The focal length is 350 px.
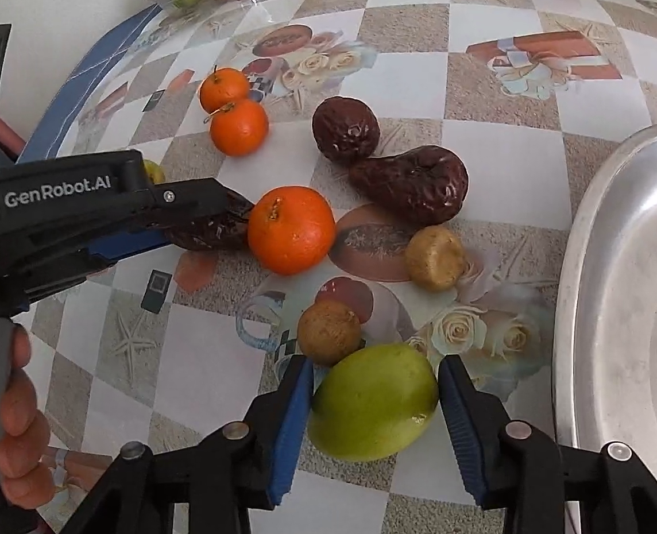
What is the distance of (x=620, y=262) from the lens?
0.117 m

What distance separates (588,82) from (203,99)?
0.251 m

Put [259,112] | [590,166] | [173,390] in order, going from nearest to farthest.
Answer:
[590,166] < [173,390] < [259,112]

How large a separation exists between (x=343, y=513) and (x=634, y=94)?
0.283 meters

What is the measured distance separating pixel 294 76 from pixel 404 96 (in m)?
0.084

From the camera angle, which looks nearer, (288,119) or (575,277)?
(575,277)

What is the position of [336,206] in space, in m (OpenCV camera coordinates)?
(0.004, -0.030, 0.175)

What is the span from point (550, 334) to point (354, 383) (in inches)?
3.31

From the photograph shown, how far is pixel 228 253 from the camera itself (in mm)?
186

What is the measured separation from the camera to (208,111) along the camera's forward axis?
21.9 centimetres

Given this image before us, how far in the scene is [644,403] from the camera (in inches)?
3.75

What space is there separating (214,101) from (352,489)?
23.6 cm

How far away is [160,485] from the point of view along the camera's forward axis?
64 millimetres

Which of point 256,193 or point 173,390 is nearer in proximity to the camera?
point 173,390

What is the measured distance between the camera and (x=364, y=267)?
15.9cm

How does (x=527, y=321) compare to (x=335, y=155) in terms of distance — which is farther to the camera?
(x=335, y=155)

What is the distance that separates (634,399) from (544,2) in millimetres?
283

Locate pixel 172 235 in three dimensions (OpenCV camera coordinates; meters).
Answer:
(-0.083, -0.016, 0.173)

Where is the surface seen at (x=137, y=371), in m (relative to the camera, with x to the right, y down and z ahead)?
(-0.115, 0.060, 0.181)

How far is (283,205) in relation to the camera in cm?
14.5

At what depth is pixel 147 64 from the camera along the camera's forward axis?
1.059ft

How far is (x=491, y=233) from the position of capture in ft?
0.477

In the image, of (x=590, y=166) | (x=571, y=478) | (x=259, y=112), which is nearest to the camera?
(x=571, y=478)
